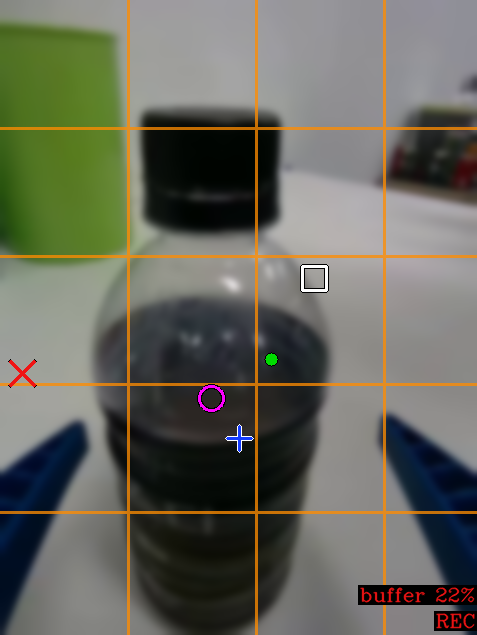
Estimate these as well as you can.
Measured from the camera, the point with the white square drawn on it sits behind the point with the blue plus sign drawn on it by 13.5in.
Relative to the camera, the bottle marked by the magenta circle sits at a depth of 3.6in.
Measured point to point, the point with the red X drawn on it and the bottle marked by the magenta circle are 9.7in apart.
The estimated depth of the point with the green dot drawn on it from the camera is 3.7in.
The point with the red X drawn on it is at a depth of 11.2in.
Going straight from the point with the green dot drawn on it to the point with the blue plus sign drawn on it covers 0.8in.
